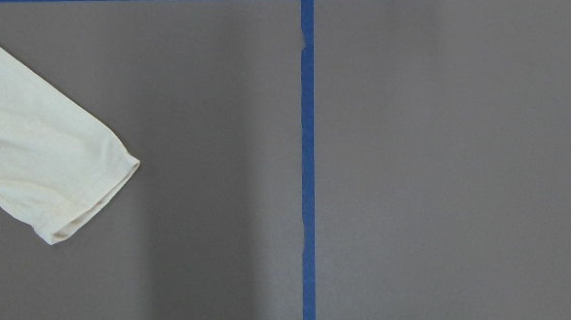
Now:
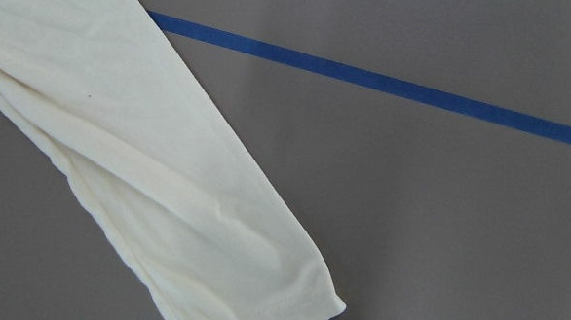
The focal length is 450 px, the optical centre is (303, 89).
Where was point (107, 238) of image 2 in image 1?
out of view
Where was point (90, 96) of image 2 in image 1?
out of view
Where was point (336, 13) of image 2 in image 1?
out of view
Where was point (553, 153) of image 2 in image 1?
[230, 6]
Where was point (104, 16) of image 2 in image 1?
out of view
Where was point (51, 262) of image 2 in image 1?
out of view
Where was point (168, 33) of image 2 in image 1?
out of view
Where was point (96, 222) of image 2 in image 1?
out of view
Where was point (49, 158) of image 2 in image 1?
out of view
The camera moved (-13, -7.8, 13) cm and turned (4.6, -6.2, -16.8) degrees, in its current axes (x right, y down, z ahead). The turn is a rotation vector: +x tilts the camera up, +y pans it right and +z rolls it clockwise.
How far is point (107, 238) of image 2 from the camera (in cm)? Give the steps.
Same point in image 1: out of view, so can't triangulate
Depth by eye: about 25.3 cm
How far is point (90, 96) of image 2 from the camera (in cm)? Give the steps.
Same point in image 1: out of view, so can't triangulate
Depth by eye: about 26.1 cm
